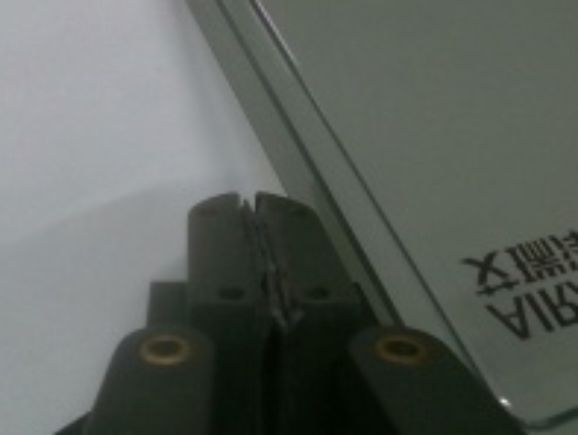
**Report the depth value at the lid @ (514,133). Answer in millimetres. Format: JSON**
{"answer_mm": 129}

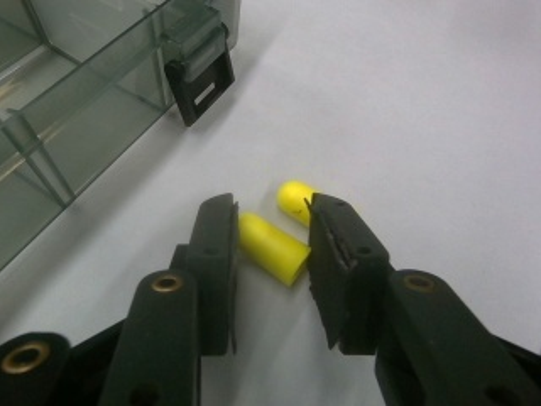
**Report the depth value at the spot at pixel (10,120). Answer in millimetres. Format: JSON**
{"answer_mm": 73}

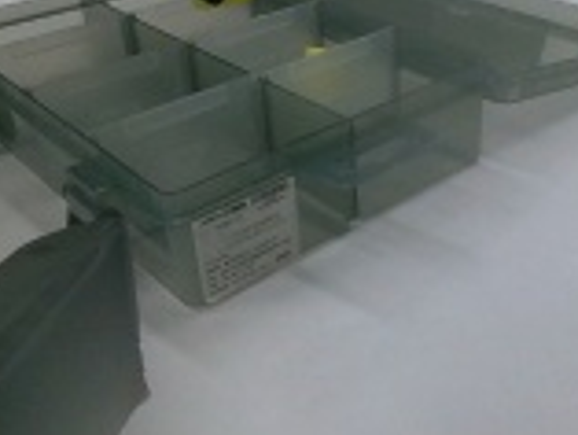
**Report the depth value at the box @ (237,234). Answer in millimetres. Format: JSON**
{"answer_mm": 232}

